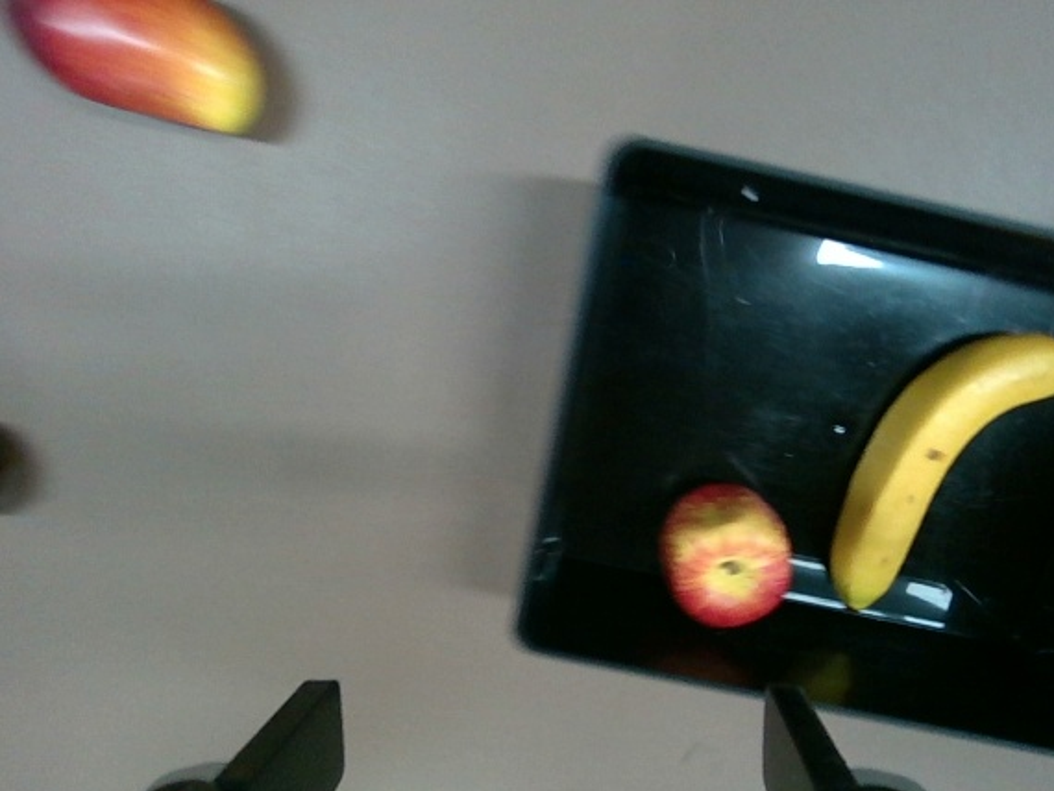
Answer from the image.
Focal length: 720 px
Would the claim 'the apple at (x=725, y=549) sits to the left of the banana at (x=995, y=374) from the camera's view' be a mistake?
No

Would a gripper moving from the apple at (x=725, y=549) to the banana at (x=995, y=374) need to go leftward in the frame?
No

